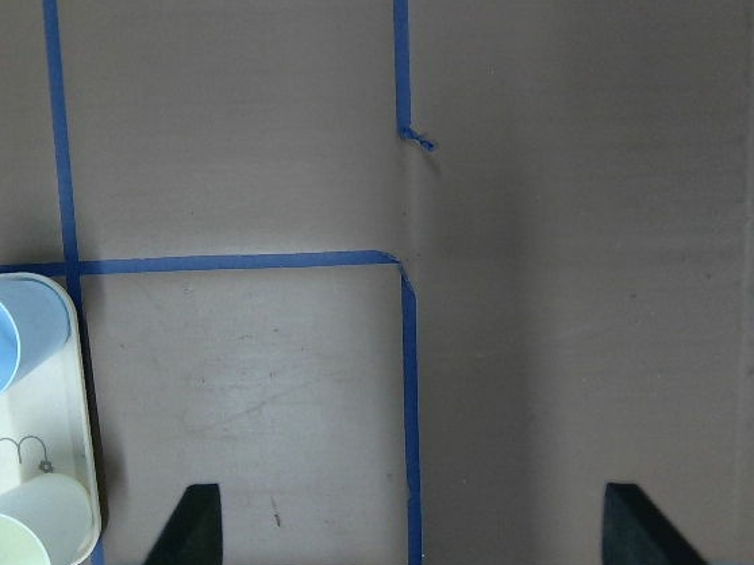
**Question:** If this photo were rotated a quarter turn anticlockwise, which part would the white IKEA cup at (16, 545) end up in, top or bottom? Format: JSON
**Answer:** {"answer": "bottom"}

**Question:** If the gripper visits the white IKEA cup at (16, 545) and then comes home, is the homeward part of the trip rightward as seen from the wrist camera? Format: JSON
**Answer:** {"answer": "yes"}

